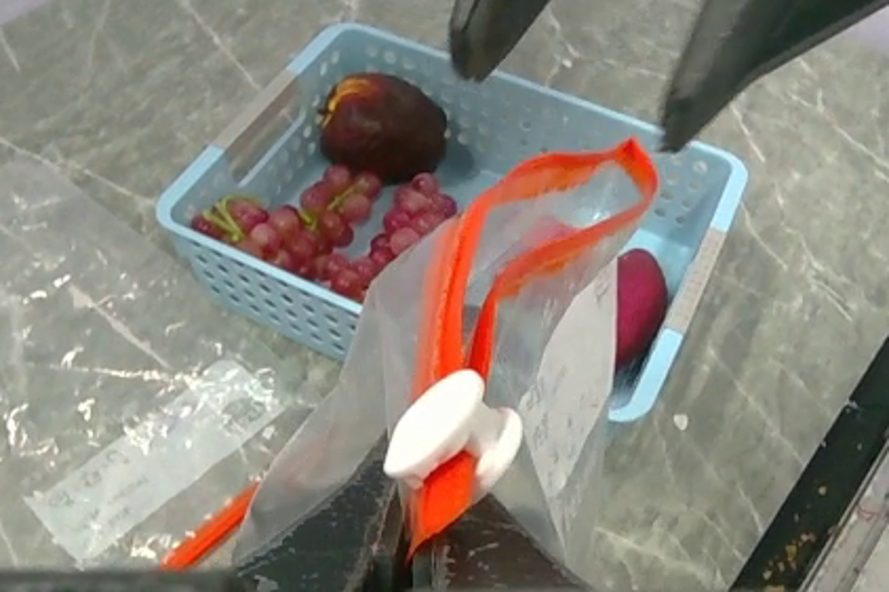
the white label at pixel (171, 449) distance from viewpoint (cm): 47.1
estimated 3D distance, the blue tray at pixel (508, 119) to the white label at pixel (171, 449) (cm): 30.2
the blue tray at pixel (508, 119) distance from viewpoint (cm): 55.6
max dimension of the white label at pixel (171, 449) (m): 0.135
